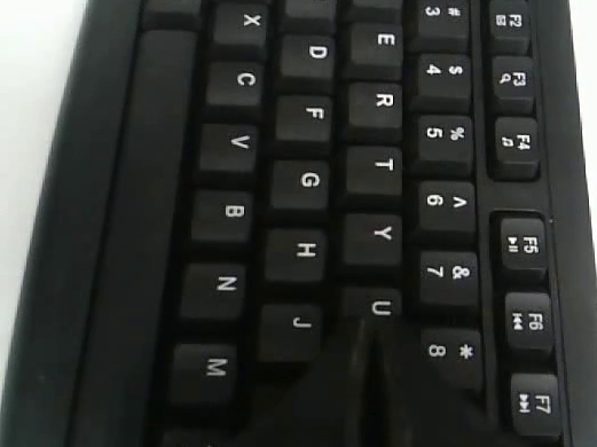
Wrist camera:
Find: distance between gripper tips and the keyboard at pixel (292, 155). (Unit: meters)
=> 0.064
